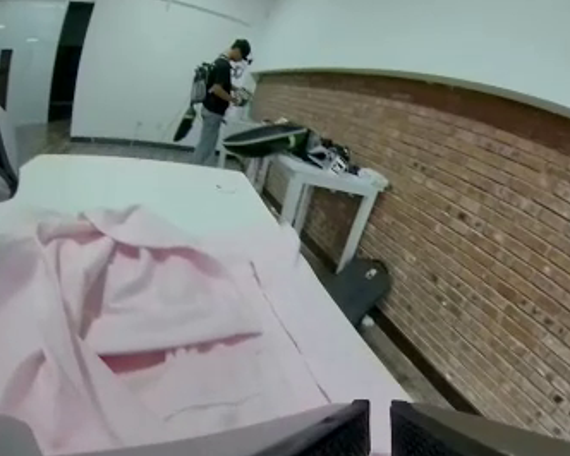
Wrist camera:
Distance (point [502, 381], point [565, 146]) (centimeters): 104.7
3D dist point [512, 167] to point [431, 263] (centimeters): 60.1
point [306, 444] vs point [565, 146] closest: point [306, 444]
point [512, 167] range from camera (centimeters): 81.5
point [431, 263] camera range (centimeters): 114.3
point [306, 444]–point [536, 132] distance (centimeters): 127.3
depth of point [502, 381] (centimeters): 71.6
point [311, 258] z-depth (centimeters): 210.2
